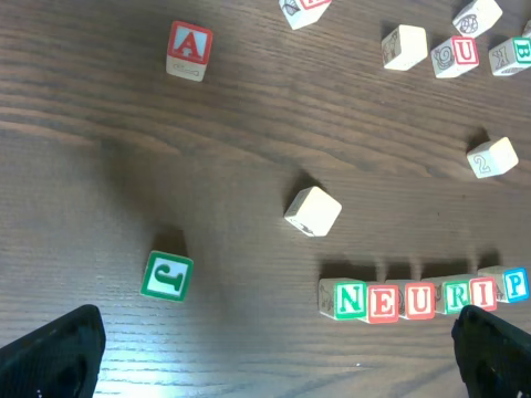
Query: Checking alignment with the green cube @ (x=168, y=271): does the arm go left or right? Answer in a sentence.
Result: The lateral correction needed for the green cube @ (x=168, y=271) is to the left.
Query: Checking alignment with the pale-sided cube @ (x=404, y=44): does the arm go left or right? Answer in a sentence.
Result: The lateral correction needed for the pale-sided cube @ (x=404, y=44) is to the right.
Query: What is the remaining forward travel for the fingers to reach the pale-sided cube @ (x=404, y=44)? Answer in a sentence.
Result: Projected onto the approach axis, the distance from the fingertips to the pale-sided cube @ (x=404, y=44) comes to 0.293m.
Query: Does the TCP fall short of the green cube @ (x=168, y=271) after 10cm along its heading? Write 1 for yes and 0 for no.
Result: 1
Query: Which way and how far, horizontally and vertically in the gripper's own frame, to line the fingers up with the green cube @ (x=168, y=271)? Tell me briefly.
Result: Shift 0.073m to the left and 0.082m down.
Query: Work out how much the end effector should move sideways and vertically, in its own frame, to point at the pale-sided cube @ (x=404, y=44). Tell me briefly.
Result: Go 0.120m to the right and 0.055m up.
